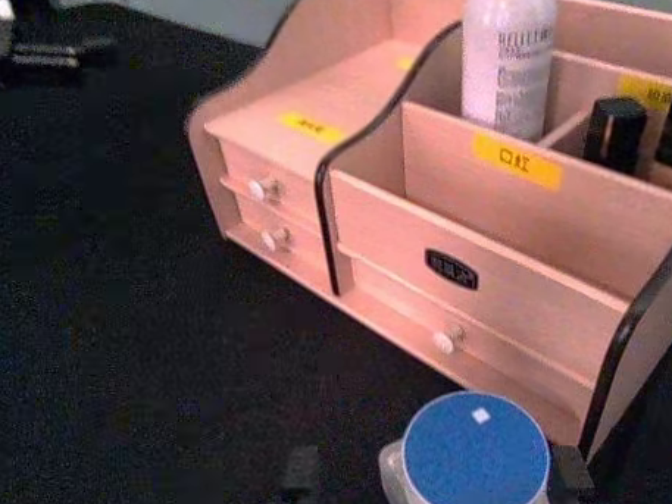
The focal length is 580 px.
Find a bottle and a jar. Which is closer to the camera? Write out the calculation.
Bottle: at (513, 31), depth ≈ 26.3 cm
Jar: at (474, 476), depth ≈ 20.4 cm
Compare the depths: 20.4 < 26.3
Closer to the camera: jar
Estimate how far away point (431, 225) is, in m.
0.259
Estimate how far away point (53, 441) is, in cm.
28.8
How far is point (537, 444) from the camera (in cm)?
21.2
